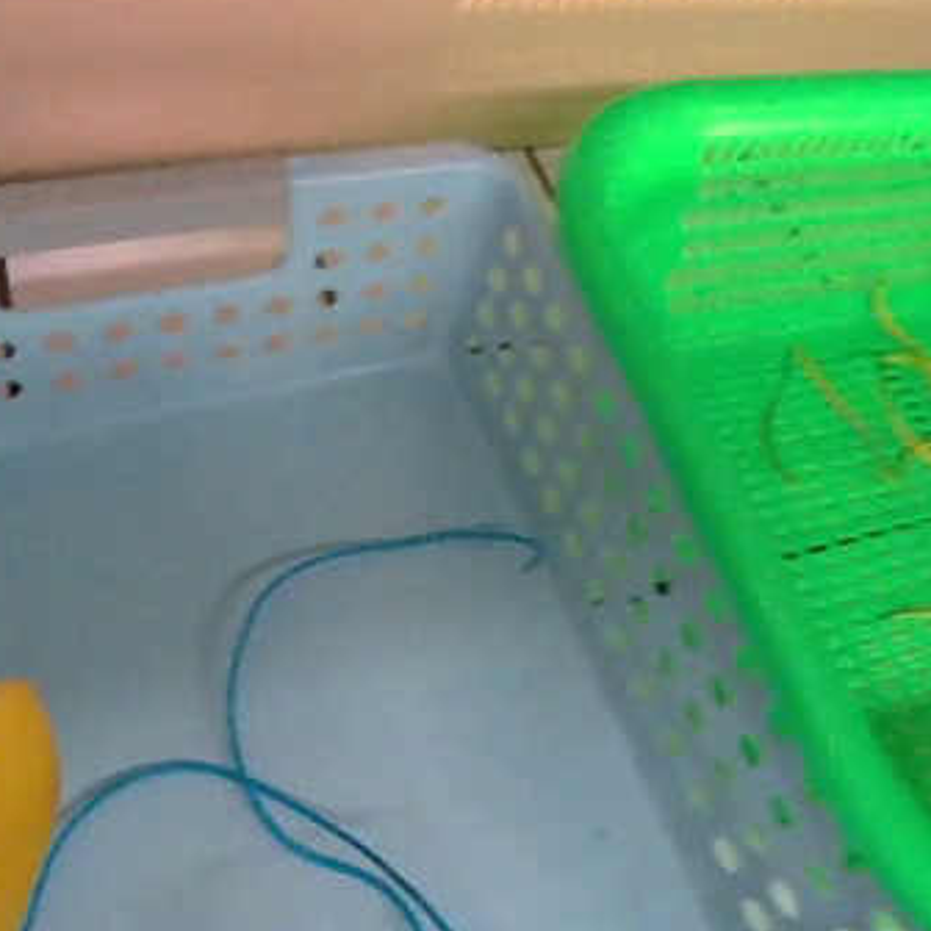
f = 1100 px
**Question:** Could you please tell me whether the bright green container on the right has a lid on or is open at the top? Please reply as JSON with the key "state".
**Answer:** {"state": "open"}

**Question:** How far past the fingertips, in the pointing direction, is the light blue basket located at column 142, row 322 (centimeters)? Reply in plain English.
**Answer:** 20.1 centimeters.

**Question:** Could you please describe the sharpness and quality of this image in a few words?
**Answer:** Slightly blurry and grainy.

**Question:** L/R offset to the light blue basket located at column 142, row 322 from the tips (centimeters)? Reply in plain English.
**Answer:** 12.2 centimeters left, roughly.

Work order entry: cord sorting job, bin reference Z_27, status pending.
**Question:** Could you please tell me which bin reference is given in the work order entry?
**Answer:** Bin reference Z_27.

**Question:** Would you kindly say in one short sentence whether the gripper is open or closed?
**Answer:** It isn't clear from this photo whether the gripper is open or closed.

